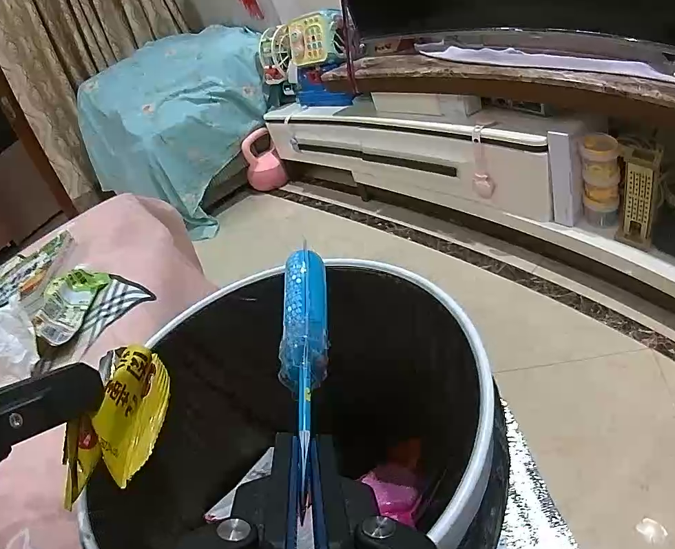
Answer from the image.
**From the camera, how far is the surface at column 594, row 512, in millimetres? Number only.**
480

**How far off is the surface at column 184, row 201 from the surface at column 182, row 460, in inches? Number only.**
59.8

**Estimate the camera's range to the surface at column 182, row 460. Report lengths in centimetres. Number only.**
23.3

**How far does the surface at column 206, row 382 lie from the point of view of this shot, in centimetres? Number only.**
25.5

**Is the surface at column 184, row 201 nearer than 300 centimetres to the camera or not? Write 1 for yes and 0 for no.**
1

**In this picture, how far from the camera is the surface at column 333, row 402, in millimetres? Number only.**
289

